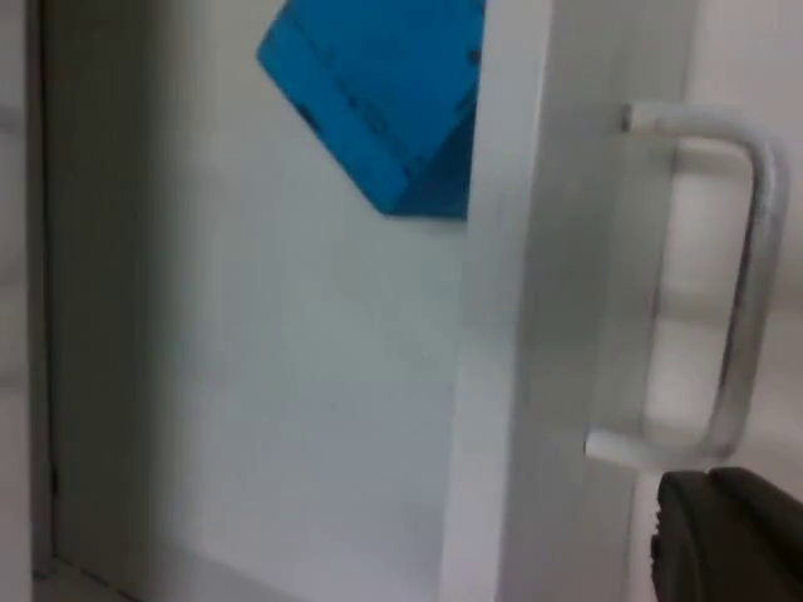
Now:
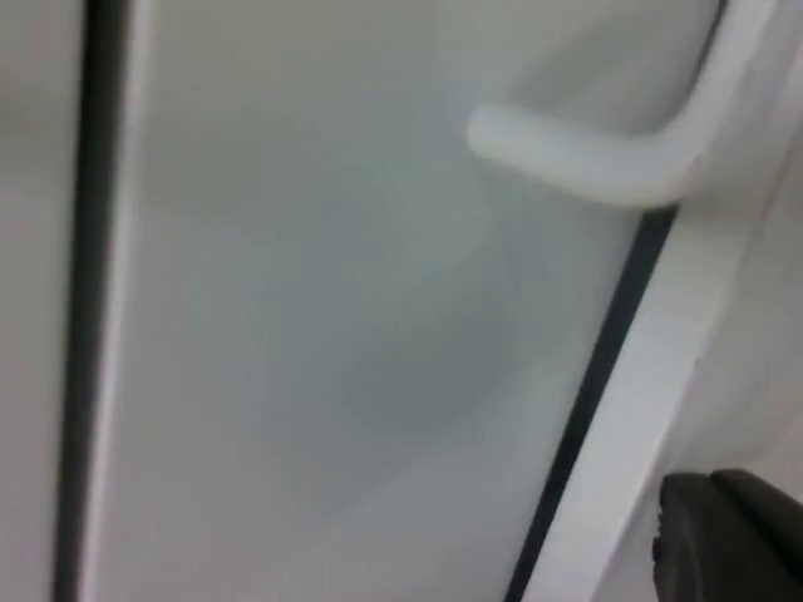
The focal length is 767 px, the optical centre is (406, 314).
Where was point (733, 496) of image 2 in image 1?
on the gripper
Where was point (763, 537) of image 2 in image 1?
on the gripper
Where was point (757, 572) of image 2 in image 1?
on the gripper
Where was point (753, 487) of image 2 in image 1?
on the gripper
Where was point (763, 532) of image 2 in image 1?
on the gripper
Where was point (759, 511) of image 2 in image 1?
on the gripper
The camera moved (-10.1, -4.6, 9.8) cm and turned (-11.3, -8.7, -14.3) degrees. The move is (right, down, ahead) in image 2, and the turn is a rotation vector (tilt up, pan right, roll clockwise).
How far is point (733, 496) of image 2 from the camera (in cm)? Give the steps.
Match in image 1: it moves with the camera, so can't triangulate
Depth by eye ≈ 10.6 cm
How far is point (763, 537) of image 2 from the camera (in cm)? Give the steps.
Match in image 1: it moves with the camera, so can't triangulate
Depth by eye ≈ 9.5 cm
